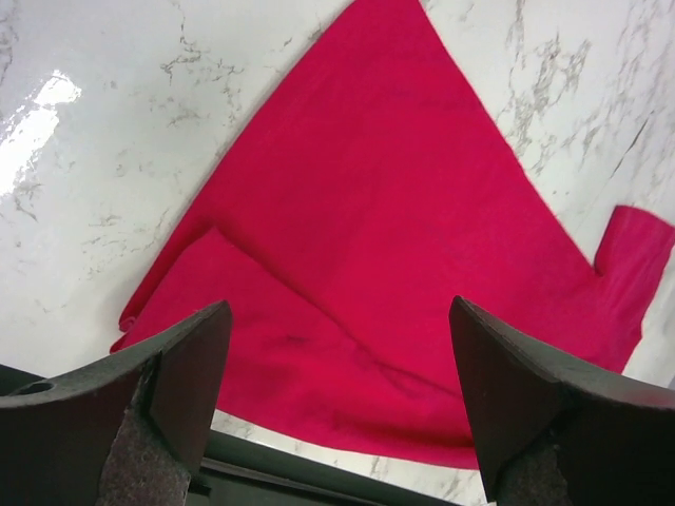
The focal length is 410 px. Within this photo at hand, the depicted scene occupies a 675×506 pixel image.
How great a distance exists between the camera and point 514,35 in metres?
0.353

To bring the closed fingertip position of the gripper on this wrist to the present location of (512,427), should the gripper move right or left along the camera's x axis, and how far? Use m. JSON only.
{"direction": "right", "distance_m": 0.040}

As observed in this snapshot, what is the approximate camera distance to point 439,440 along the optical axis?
43.9cm

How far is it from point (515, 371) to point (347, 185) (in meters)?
0.238

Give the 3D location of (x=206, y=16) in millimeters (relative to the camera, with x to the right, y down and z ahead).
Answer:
(-80, -139, 238)

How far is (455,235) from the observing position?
15.01 inches

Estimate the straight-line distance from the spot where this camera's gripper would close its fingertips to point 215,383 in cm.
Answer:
4.9

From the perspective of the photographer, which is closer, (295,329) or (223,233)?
(223,233)

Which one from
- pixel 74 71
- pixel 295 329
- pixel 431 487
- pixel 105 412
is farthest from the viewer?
pixel 431 487

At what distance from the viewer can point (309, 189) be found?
298mm

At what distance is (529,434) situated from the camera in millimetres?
83

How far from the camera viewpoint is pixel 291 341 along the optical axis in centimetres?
32.3

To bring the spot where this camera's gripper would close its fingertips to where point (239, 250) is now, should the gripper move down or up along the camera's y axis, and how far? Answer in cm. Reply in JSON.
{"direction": "up", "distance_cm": 2.1}

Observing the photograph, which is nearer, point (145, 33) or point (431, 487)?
point (145, 33)

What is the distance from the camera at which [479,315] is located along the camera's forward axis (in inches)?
4.64

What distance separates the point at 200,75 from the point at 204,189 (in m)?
0.068

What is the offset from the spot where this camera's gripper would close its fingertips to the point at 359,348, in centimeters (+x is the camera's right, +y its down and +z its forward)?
(1.5, 6.3, 21.1)

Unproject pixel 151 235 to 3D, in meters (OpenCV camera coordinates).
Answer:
(-0.120, -0.012, 0.257)

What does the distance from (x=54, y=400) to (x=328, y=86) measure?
0.265 meters

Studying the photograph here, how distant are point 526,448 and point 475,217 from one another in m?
0.323

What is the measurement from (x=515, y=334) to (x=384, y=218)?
0.240m

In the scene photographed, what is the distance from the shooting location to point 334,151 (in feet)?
0.984

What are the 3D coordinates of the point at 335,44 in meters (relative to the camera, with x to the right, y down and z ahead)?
(-0.005, -0.142, 0.278)

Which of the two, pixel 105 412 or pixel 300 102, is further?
pixel 300 102

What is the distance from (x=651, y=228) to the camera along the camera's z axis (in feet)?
1.825

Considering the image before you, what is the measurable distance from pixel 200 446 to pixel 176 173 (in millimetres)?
184

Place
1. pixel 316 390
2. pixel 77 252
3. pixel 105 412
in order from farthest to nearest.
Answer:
pixel 316 390 > pixel 77 252 > pixel 105 412
